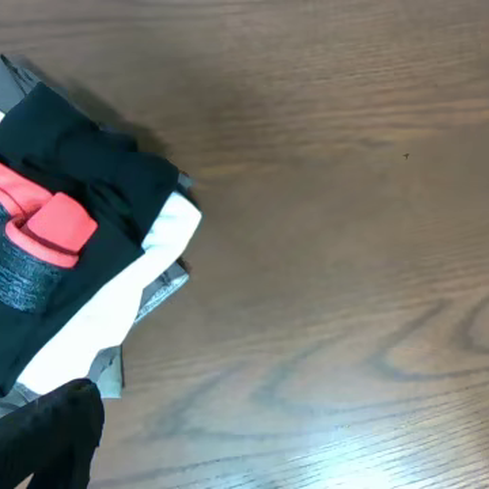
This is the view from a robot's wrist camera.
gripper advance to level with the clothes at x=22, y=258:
19.1 cm
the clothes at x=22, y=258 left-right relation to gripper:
Left
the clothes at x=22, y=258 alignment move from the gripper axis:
Left by 19.5 cm, down by 6.7 cm
